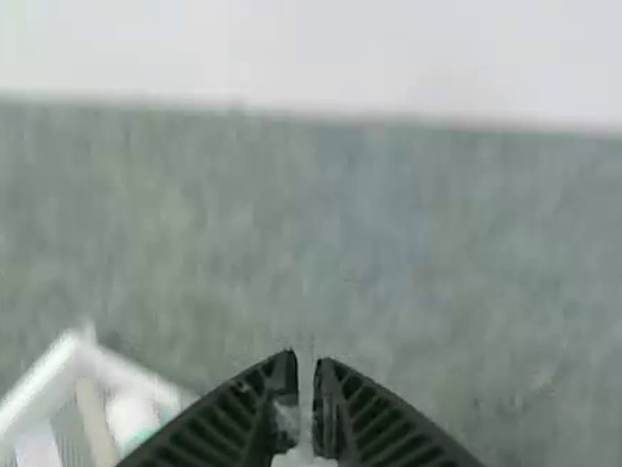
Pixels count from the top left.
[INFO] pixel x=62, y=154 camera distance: 44.0 cm.
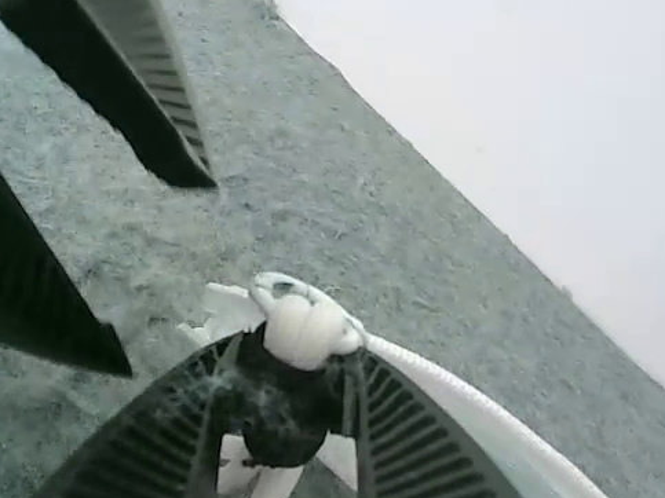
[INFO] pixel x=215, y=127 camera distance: 51.1 cm.
